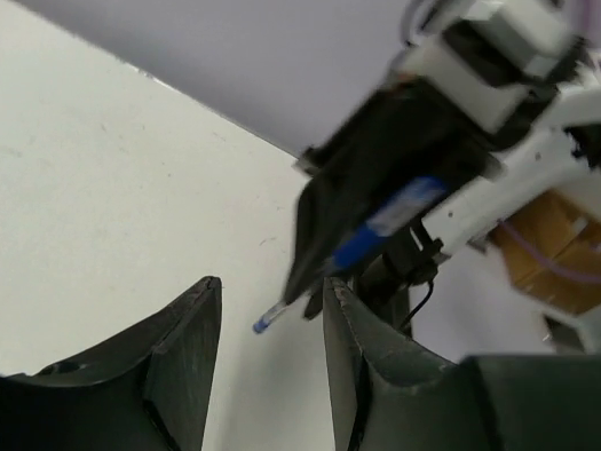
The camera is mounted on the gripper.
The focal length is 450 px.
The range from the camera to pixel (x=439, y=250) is 590 mm.
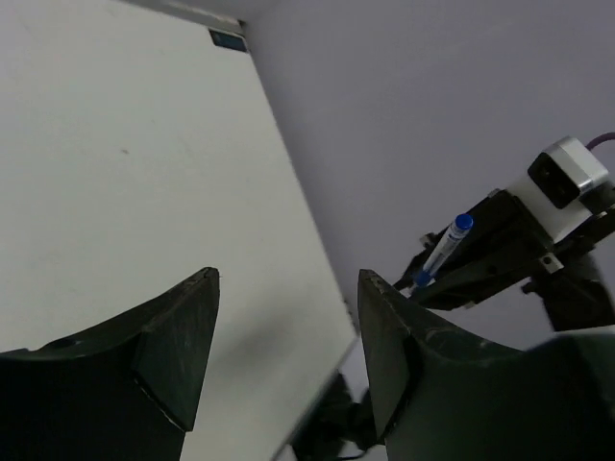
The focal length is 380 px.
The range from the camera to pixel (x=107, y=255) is 426 mm.
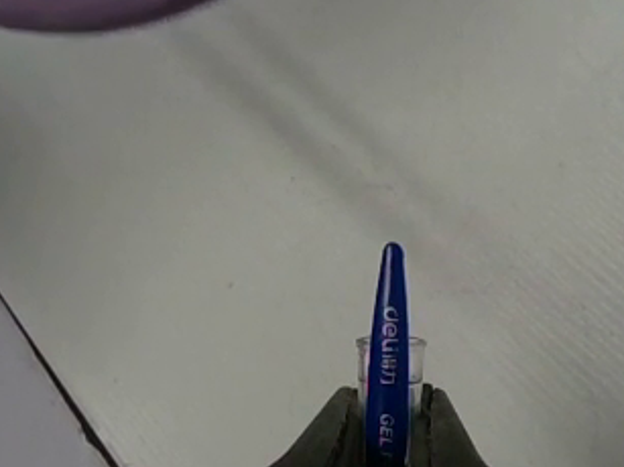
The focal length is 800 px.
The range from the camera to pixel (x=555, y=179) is 285 mm.
